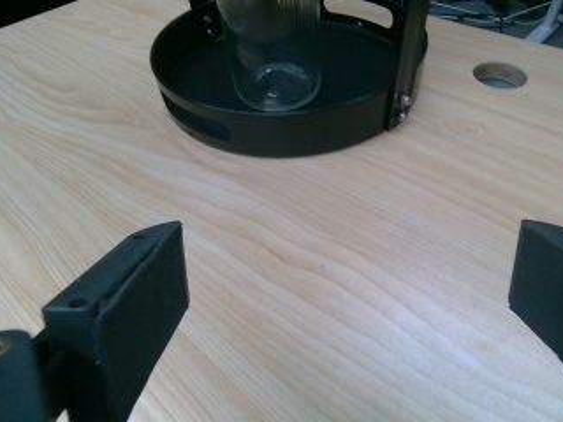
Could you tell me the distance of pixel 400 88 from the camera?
28.9 centimetres

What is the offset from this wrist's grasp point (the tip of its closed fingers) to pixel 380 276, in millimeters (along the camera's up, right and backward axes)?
(-33, 42, -114)

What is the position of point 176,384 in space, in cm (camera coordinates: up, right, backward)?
(-8.8, -5.3, -19.8)

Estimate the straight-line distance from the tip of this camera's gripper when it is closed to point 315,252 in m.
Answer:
0.13

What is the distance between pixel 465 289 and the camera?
0.21 m

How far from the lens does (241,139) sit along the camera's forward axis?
29.6 centimetres

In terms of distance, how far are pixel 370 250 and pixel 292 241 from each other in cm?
5.0

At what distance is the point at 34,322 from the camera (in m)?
0.23

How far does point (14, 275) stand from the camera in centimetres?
25.5

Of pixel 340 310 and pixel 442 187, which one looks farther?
pixel 442 187

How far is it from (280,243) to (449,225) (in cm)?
11.2

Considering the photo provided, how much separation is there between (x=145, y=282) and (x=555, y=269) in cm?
8.2

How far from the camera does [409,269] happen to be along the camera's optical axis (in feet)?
0.74

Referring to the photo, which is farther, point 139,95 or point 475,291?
point 139,95

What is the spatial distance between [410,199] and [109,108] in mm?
289

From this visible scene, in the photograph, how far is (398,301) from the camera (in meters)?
0.21

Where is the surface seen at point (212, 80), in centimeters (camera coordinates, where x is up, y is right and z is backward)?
(13.0, -6.8, -38.5)

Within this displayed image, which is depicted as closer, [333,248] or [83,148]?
[333,248]

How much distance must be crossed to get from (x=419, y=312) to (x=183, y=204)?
0.572 ft

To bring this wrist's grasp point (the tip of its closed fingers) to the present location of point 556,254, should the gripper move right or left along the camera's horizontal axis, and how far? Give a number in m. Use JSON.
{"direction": "right", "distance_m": 0.038}

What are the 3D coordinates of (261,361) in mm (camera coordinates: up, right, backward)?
(-79, -10, -201)

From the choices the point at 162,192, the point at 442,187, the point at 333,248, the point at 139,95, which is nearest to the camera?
the point at 333,248

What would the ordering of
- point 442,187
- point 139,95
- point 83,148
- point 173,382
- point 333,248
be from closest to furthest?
point 173,382 → point 333,248 → point 442,187 → point 83,148 → point 139,95

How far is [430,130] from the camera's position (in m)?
0.31

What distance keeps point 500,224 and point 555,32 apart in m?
1.96

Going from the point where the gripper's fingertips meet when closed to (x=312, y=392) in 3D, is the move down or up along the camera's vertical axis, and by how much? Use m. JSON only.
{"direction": "down", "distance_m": 0.084}

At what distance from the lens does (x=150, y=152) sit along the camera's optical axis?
0.32 m
